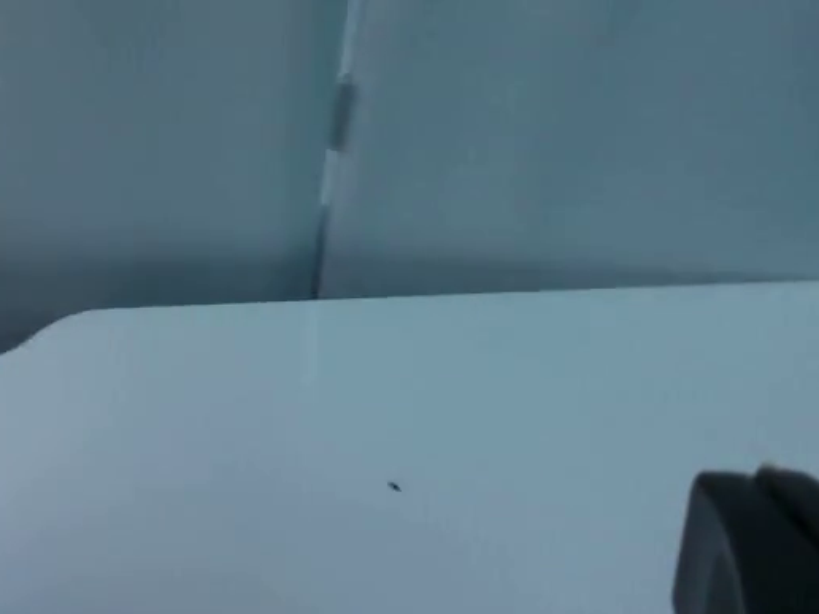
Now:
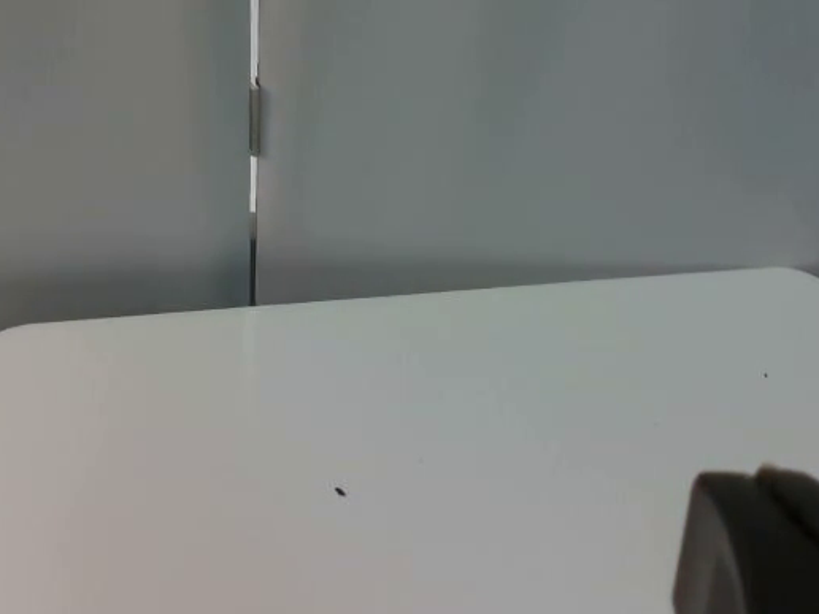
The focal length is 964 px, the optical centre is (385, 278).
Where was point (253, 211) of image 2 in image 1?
[325, 204]
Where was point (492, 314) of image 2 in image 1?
[558, 316]
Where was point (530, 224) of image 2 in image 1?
[600, 227]
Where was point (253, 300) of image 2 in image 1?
[315, 293]
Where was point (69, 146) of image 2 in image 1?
[156, 134]
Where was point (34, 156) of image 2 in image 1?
[121, 143]
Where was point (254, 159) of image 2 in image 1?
[333, 153]
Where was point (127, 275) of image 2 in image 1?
[200, 263]
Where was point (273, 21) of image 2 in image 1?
[365, 18]
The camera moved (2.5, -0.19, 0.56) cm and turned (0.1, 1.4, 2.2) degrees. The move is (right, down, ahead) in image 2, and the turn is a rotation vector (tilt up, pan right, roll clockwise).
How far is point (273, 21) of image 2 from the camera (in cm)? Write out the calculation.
Same point in image 1: (365, 18)
Lens distortion: small
Without the rotation = (365, 18) rotated by (-0.1, -1.4, -2.2) degrees = (331, 21)
Parallax in x = 331 - 273 = 58 px
Pixels from centre = 331 - 385 = -54 px
Depth = (focal length * move right - pixels from centre * move ahead) / parallax = (964 * 2.5 - (-54) * 0.56) / 58 = (2410 - (-30.24)) / 58 = 2440.24 / 58 = 42.1 cm
